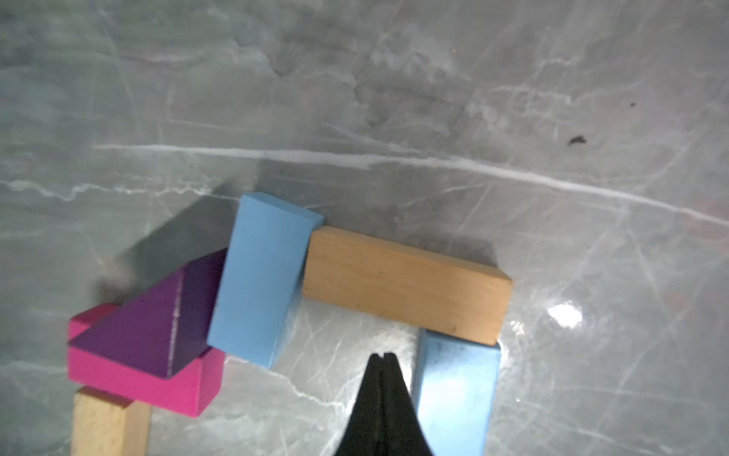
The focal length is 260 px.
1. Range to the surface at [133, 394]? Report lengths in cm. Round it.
11cm
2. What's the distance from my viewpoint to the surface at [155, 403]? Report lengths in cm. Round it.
11cm
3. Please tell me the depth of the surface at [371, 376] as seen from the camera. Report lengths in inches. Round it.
3in
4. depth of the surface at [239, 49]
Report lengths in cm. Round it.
10cm
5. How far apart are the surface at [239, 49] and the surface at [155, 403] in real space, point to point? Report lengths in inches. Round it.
6in
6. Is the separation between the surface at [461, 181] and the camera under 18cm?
yes
